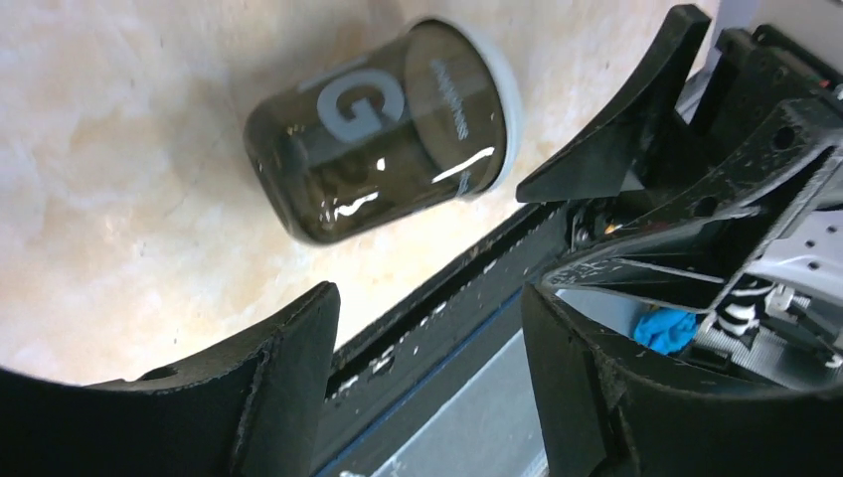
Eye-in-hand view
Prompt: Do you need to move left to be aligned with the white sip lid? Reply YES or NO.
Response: NO

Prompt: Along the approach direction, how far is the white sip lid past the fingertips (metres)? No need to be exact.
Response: The white sip lid: 0.07m.

